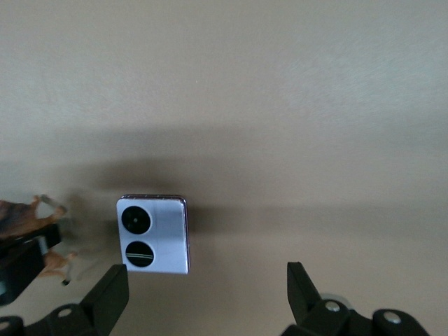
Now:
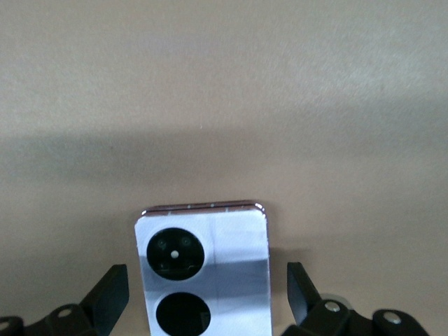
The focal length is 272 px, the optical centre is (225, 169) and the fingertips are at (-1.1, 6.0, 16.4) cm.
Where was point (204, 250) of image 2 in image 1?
[150, 219]
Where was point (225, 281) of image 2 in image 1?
[161, 237]
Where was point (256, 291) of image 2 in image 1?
[178, 244]
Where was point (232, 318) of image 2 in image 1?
[165, 258]
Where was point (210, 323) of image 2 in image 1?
[153, 260]
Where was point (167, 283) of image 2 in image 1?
[132, 235]
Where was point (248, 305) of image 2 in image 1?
[174, 251]
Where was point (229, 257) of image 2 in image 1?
[163, 224]
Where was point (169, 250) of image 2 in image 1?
[132, 218]
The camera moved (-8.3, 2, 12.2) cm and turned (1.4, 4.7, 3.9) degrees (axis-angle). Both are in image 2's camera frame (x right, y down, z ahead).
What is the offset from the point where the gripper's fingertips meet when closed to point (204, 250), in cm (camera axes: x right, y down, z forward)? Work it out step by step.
Same point in image 1: (150, 219)
Lens distortion: small
Without the rotation = (150, 219) rotated by (-1.4, -4.7, -3.9) degrees = (129, 233)
Parallax in x = 129 − 204 = -75 px
Pixels from centre = 129 − 225 = -96 px
Depth = (focal length × move right − pixels from centre × move ahead) / parallax = (272 × (-8.3) − (-96) × 12.2) / (-75) = (-2257.6 − (-1171.2)) / (-75) = -1086.4 / (-75) = 14.5 cm
Right of the camera = (x − centre x) × depth / focal length = (204 − 225) × 14.5 / 272 = -1.1 cm
Down from the camera = (y − centre y) × depth / focal length = (250 − 169) × 14.5 / 272 = 4.3 cm
Offset = (right, down, depth) − fingertips = (-1.1, 4.3, 14.5) − (-1.1, 6.0, 16.4) = (0.0, -1.7, -1.9) cm
Between the fingers? no
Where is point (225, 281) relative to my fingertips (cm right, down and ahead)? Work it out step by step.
Same point in image 1: (161, 237)
Lens distortion: small
Without the rotation = (161, 237) rotated by (-1.4, -4.7, -3.9) degrees = (142, 251)
Parallax in x = 142 − 225 = -83 px
Pixels from centre = 142 − 225 = -83 px
Depth = (focal length × move right − pixels from centre × move ahead) / parallax = (272 × (-8.3) − (-83) × 12.2) / (-83) = (-2257.6 − (-1012.6)) / (-83) = -1245 / (-83) = 15.0 cm
Right of the camera = (x − centre x) × depth / focal length = (225 − 225) × 15.0 / 272 = 0.0 cm
Down from the camera = (y − centre y) × depth / focal length = (281 − 169) × 15.0 / 272 = 6.2 cm
Offset = (right, down, depth) − fingertips = (0.0, 6.2, 15.0) − (-1.1, 6.0, 16.4) = (1.1, 0.2, -1.4) cm
Between the fingers? yes
